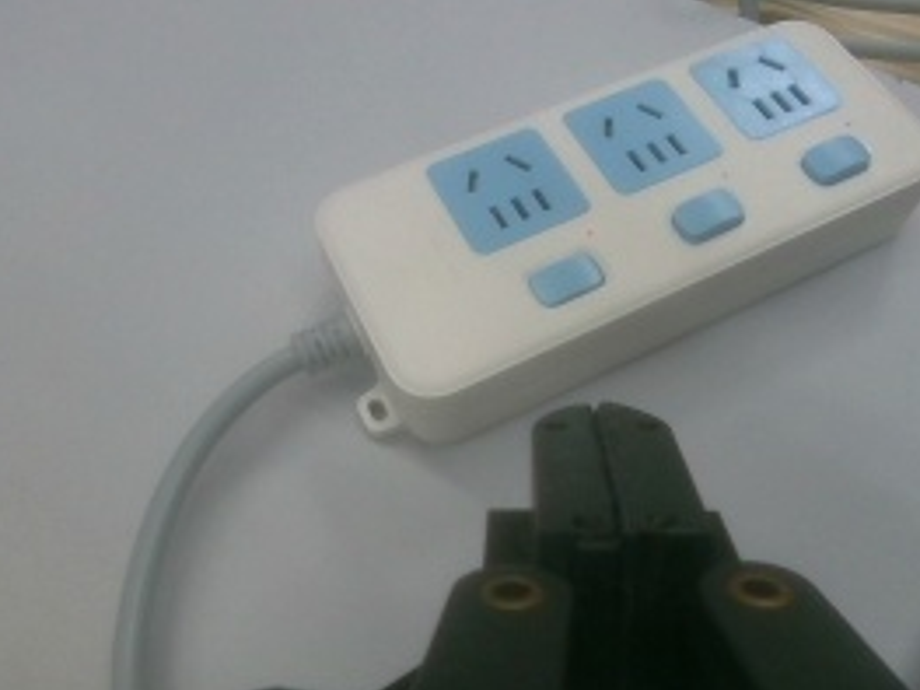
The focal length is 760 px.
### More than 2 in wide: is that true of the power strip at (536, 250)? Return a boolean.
true

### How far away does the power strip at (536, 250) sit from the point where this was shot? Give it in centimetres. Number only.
19

